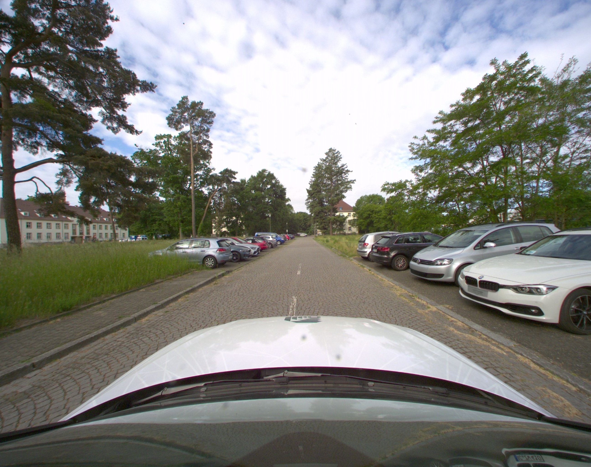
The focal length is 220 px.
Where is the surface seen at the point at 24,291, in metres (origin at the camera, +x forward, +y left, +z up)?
(4.45, 5.52, -1.19)

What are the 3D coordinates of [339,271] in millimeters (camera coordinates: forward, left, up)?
(9024, -1611, -1560)

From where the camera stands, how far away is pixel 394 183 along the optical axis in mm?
15302

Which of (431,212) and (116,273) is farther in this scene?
(431,212)

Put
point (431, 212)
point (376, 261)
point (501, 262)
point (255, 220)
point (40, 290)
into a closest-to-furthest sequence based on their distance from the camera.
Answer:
1. point (501, 262)
2. point (40, 290)
3. point (376, 261)
4. point (431, 212)
5. point (255, 220)

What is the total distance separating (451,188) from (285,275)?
9.67 metres

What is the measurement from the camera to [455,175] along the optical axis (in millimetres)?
13108

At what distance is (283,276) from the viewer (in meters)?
8.01

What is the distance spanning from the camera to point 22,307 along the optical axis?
399 cm

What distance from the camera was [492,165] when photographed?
1092cm

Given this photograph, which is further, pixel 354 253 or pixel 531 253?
pixel 354 253

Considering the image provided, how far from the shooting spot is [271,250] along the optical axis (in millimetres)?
22132

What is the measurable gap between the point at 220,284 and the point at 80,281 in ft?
11.1

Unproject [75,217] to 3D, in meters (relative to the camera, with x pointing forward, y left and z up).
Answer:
(11.99, 12.16, 0.81)

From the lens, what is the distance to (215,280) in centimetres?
804

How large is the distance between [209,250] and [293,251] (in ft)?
32.0

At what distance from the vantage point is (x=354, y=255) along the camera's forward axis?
14.2 m

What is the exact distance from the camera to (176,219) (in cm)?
5469

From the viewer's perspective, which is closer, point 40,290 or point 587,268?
point 587,268

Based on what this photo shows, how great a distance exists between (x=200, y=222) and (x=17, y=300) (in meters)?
55.9

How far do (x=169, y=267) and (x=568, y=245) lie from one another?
36.7 ft

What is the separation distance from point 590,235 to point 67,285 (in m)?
10.5

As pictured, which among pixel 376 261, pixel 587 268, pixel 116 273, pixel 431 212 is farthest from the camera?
pixel 431 212
